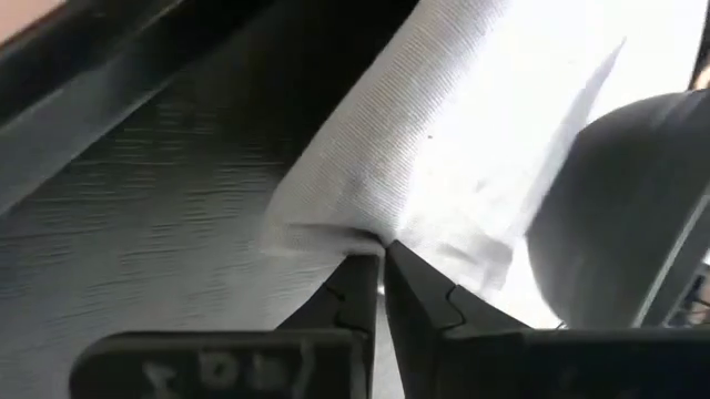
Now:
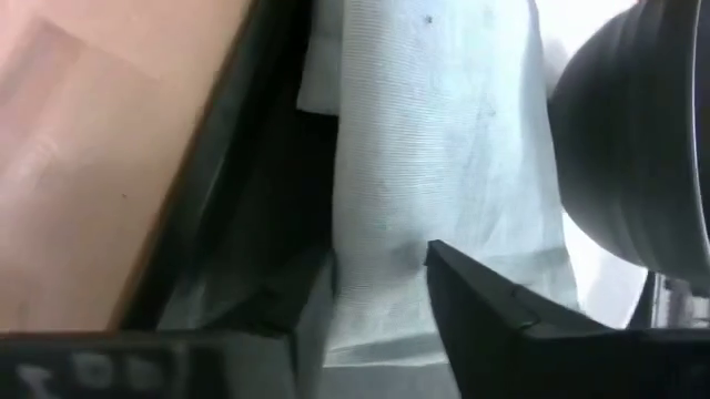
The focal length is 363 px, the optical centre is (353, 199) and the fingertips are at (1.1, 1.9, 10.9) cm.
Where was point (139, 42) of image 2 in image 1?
out of view
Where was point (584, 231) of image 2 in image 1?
[532, 266]
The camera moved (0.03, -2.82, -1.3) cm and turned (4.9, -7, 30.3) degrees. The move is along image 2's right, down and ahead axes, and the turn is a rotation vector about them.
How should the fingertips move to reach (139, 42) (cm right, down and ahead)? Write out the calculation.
In image 1: out of view, so can't triangulate
Depth by eye ~ 10.3 cm
Right of the camera = (x - centre x) * depth / focal length = (139 - 353) * 10.3 / 363 = -6.1 cm
Down from the camera = (y - centre y) * depth / focal length = (42 - 199) * 10.3 / 363 = -4.5 cm
From the fingertips = (right, down, depth) - fingertips = (-6.1, -4.5, 10.3) - (1.1, 1.9, 10.9) = (-7.2, -6.4, -0.6) cm
Between the fingers? no
